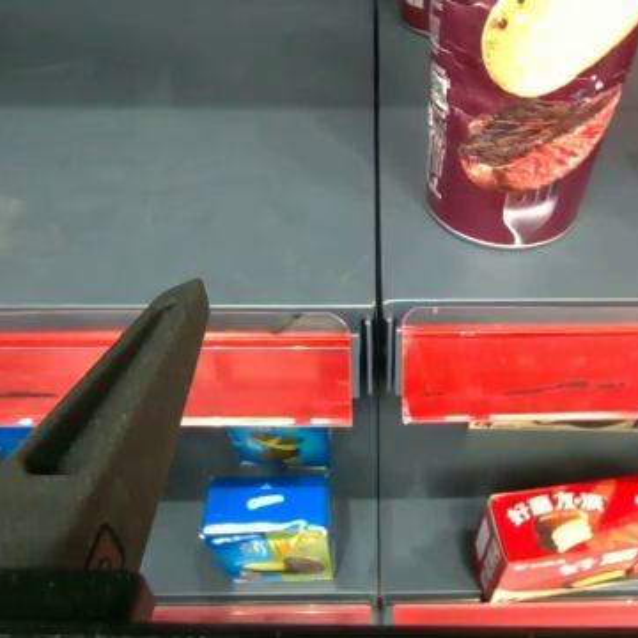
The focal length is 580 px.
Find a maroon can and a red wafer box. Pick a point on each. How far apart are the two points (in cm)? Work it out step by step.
Maroon can: at (530, 55), depth ≈ 17.7 cm
Red wafer box: at (617, 530), depth ≈ 46.4 cm
Gap across the image ≈ 28.7 cm
Depth gap = 46.4 - 17.7 = 28.7 cm
Straight-line distance = √(gap across the image² + depth gap²) = √(28.7² + 28.7²) = 40.6 cm
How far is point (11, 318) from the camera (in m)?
0.217
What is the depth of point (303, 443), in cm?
56.6
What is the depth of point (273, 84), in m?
0.312
